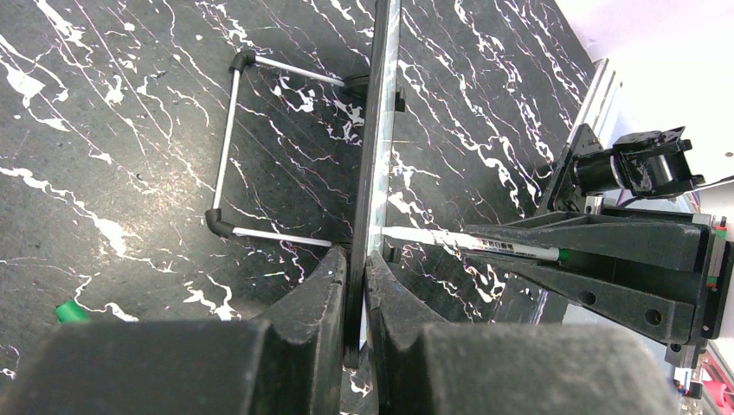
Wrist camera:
Q: With y measured upward from the image's bottom edge, which of the small green cap seen at <65, 309> or the thin white shaft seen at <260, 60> comes first when sorting by y ascending?
A: the small green cap
Q: If the gripper moved sideways into the thin white shaft, which side of the gripper, right or left, would lead into the contact, as the camera sees it?
A: left
Q: Would shifting the small green cap seen at <65, 309> to the left, in the camera's view, reduce its clearance from the thin white shaft?
A: no
Q: If the right half of the photo were blacked out, could you still see the small green cap seen at <65, 309>?
A: yes
